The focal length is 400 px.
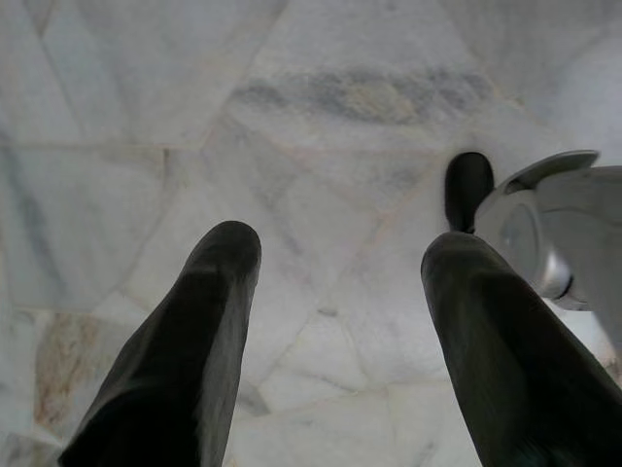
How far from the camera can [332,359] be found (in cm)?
70.3

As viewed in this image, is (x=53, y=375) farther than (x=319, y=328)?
Yes

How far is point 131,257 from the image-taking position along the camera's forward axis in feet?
2.41

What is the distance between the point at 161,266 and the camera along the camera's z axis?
28.58 inches

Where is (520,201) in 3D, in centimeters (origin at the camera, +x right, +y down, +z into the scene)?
(18.0, -2.5, 34.4)

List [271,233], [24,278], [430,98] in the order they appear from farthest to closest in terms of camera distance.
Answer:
[24,278]
[271,233]
[430,98]

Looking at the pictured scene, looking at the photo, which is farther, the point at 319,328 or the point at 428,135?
the point at 319,328

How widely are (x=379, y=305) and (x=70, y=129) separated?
2.070 ft

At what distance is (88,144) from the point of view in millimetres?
703

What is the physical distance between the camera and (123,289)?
756mm

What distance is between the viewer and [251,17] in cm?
61.0

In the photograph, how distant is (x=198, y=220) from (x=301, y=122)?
9.77 inches

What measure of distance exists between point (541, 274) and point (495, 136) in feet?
1.22

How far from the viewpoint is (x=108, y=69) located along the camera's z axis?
667 mm

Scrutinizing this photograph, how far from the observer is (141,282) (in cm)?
74.4

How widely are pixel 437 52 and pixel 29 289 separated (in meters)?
0.88

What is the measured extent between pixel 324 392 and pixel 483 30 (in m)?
0.65

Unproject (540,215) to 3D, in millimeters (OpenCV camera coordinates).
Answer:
(162, -11, 281)

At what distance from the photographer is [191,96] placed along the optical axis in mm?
651

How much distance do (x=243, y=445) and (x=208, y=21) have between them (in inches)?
30.24

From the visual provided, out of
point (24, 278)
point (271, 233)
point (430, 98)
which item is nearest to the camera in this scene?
point (430, 98)

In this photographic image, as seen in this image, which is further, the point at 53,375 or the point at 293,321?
the point at 53,375

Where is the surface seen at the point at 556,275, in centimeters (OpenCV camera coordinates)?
(16.6, 3.1, 26.9)
